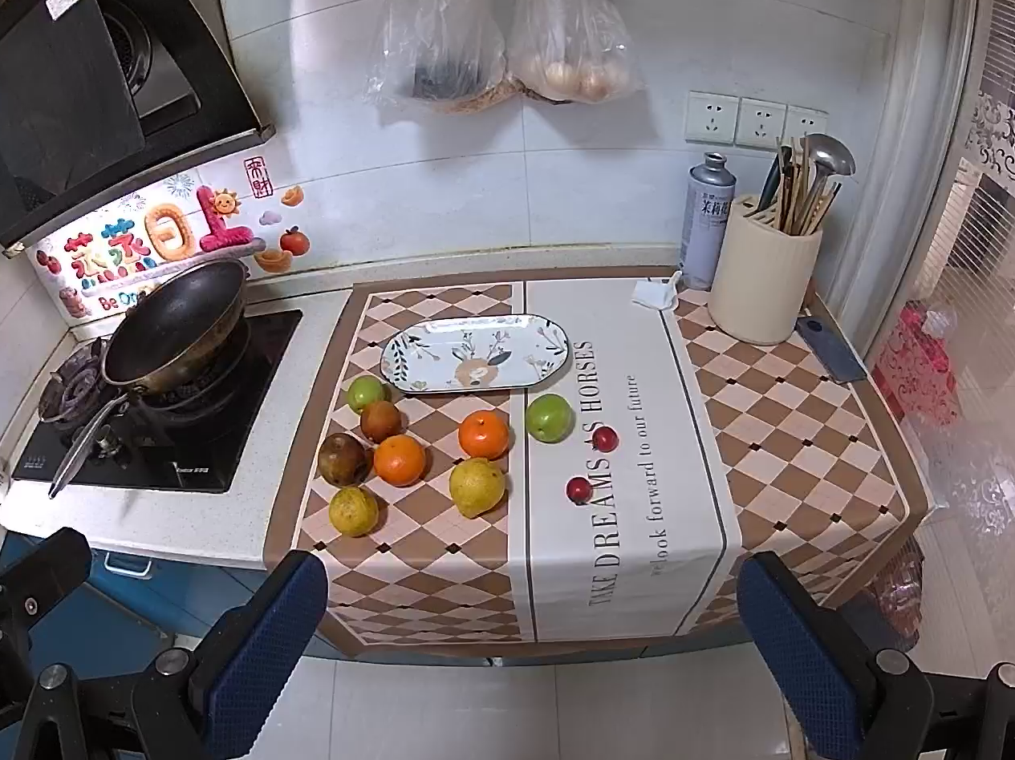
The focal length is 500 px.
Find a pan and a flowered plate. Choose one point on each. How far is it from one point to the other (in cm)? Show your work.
Pan: at (162, 344), depth ≈ 72.2 cm
Flowered plate: at (464, 355), depth ≈ 74.1 cm
Offset across the image ≈ 57.8 cm
Depth offset = 74.1 − 72.2 = 1.9 cm
Straight-line distance = √(offset across the image² + depth offset²) = √(57.8² + 1.9²) = 57.8 cm
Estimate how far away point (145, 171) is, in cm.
57.3
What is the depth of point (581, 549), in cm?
53.3
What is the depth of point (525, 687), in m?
1.110
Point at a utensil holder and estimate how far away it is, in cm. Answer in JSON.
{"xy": [764, 268], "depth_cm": 63.7}
